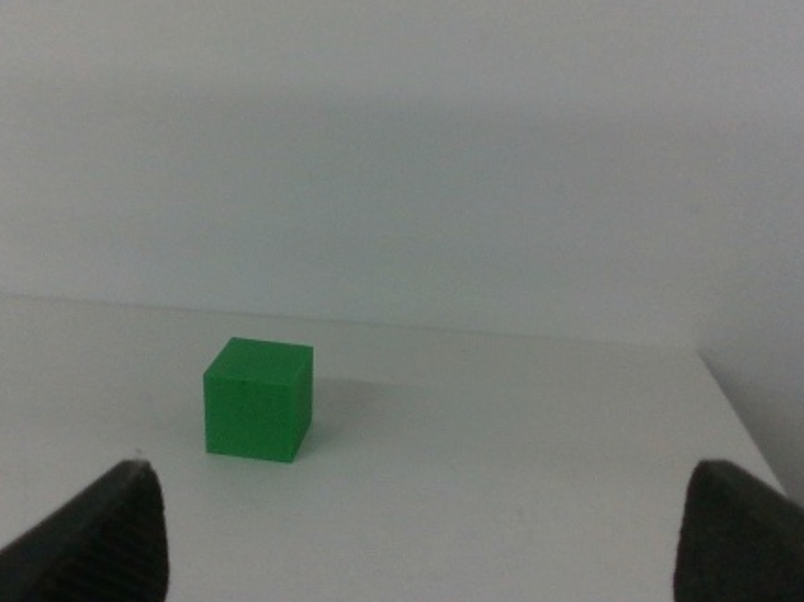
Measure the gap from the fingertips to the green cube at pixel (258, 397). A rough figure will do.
Around 14 inches to the green cube at pixel (258, 397).
